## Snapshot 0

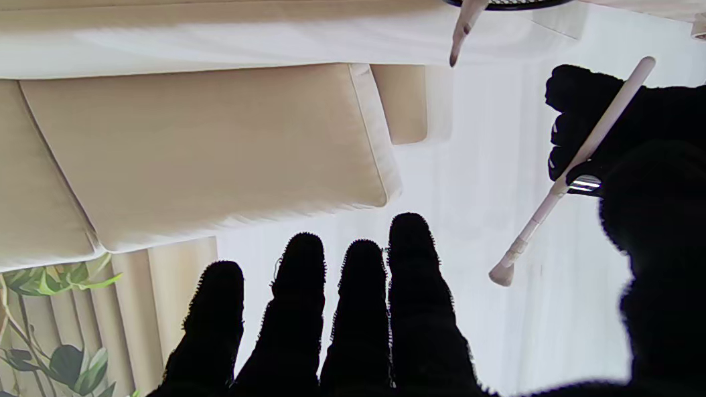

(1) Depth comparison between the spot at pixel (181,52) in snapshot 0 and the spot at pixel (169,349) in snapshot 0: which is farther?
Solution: spot at pixel (169,349) in snapshot 0
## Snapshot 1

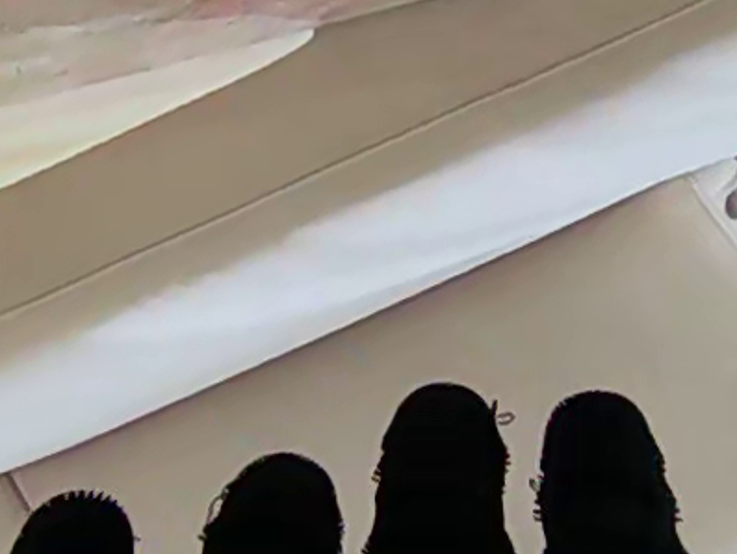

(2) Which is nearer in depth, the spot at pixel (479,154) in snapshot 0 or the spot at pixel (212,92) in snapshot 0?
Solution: spot at pixel (212,92) in snapshot 0
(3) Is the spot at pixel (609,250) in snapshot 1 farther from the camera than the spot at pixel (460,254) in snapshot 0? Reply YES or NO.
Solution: NO.
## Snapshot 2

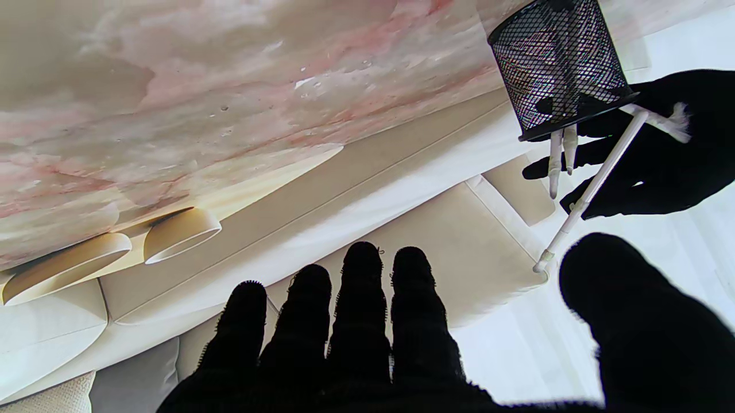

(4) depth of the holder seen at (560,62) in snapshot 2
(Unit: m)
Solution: 0.254
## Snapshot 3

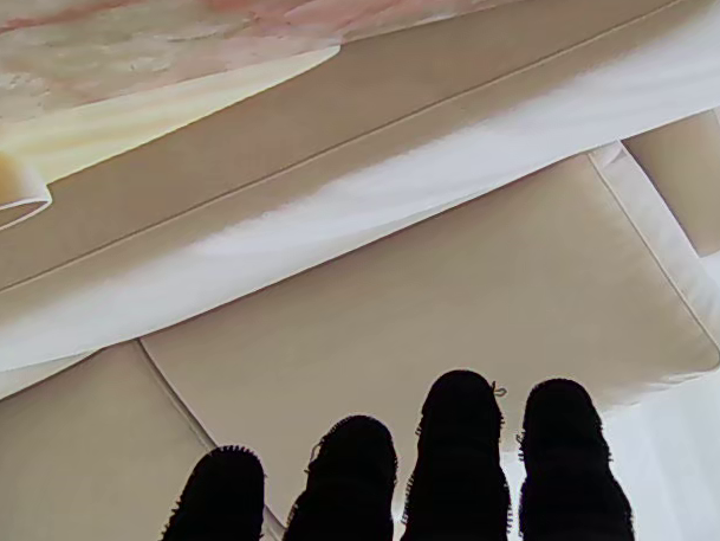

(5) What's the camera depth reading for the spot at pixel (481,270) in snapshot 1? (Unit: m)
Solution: 0.552
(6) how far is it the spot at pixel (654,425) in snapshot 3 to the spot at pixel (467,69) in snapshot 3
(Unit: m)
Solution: 0.340
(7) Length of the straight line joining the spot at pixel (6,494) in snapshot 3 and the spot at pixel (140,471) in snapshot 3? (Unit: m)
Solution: 0.094
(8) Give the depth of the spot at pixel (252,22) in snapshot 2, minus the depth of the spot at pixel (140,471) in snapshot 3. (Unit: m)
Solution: -0.369
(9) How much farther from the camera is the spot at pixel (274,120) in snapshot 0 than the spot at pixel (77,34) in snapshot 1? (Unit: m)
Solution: 0.068
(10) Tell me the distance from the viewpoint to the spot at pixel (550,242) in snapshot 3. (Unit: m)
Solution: 0.531
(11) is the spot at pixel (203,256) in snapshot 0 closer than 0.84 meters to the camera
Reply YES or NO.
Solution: YES.
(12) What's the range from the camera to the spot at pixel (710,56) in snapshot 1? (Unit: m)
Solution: 0.570
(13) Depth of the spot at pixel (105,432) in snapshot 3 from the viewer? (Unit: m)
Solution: 0.515
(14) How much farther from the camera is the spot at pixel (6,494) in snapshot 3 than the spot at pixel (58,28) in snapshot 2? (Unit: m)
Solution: 0.400
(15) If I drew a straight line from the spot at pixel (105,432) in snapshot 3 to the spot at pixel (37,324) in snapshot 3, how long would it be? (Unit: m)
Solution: 0.094
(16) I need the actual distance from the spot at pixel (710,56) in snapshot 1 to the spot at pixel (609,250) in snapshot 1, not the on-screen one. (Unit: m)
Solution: 0.128
